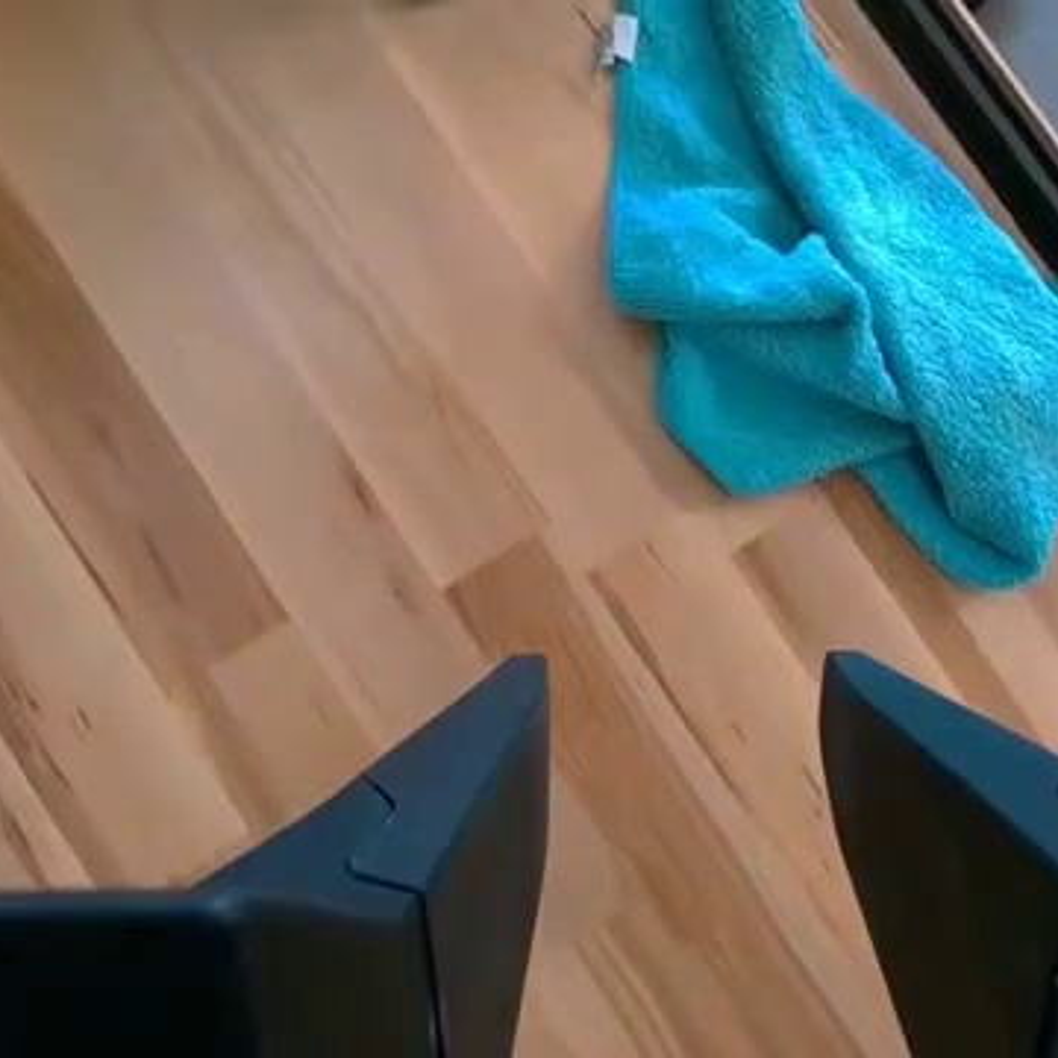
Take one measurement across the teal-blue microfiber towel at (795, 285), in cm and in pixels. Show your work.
Physical size ≈ 23.7 cm
Opposite edges: (618, 86), (1044, 565)
Size in pixels = √((1044 − 618)² + (565 − 86)²) = 641 px
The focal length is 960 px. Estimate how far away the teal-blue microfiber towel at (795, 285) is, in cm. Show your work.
Depth = focal length × physical size ÷ size in pixels = 960 × 23.7 ÷ 641 = 35.5 cm
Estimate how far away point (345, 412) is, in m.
0.322
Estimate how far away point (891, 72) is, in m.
0.388
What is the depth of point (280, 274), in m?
0.327
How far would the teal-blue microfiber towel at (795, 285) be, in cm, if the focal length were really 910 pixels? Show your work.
Depth = focal length × physical size ÷ size in pixels = 910 × 23.7 ÷ 641 = 33.6 cm
